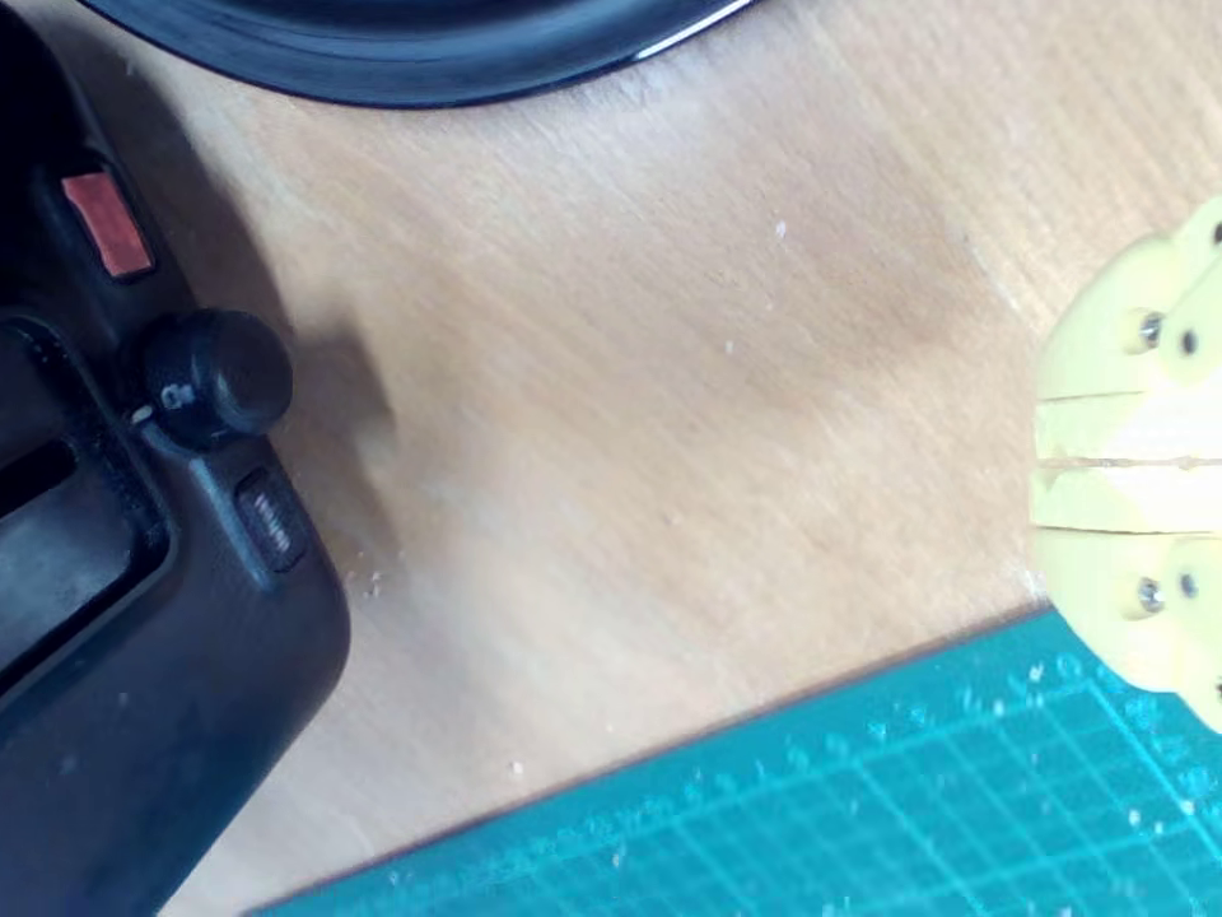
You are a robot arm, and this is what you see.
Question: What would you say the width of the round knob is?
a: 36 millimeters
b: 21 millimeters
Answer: a

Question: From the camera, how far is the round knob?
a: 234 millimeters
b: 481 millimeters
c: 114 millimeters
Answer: a

